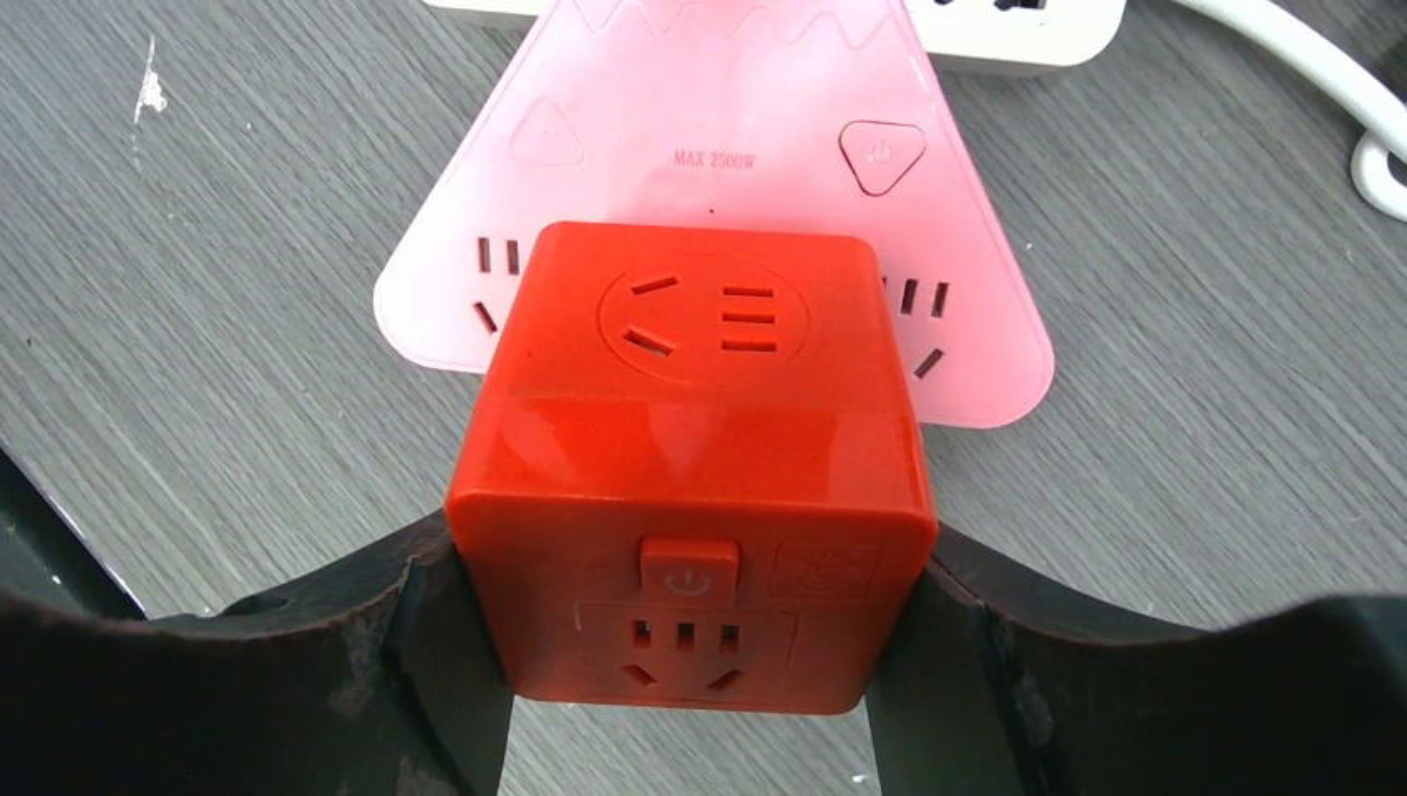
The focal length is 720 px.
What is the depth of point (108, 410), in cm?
20.1
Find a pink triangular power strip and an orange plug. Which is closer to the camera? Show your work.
Pink triangular power strip: at (730, 115), depth ~ 13.3 cm
Orange plug: at (691, 504), depth ~ 8.9 cm
Comparison: 8.9 < 13.3
Answer: orange plug
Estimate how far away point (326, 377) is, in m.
0.20
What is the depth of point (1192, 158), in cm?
17.9
